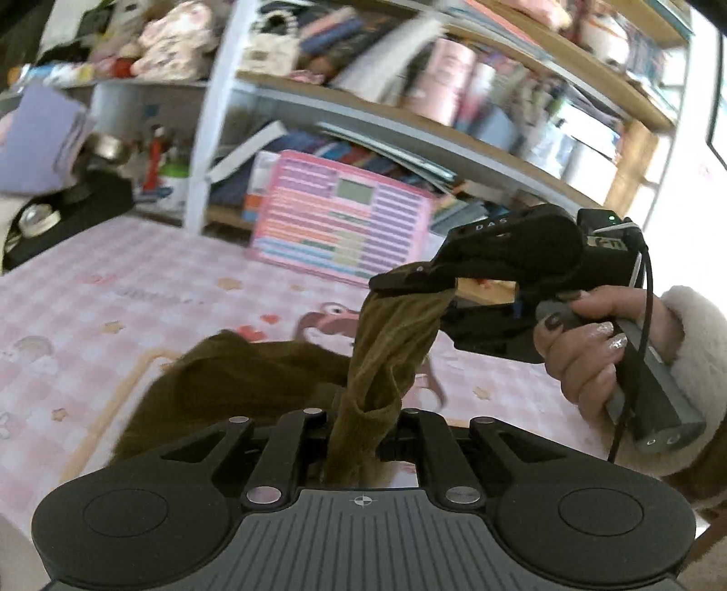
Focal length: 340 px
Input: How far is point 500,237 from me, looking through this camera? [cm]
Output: 19.7 centimeters
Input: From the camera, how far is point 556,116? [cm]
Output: 47.8 centimeters
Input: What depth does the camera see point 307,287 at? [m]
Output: 0.558 meters
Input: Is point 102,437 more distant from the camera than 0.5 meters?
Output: no
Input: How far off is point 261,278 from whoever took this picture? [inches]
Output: 21.1 inches
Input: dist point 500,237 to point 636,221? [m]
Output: 0.690 meters
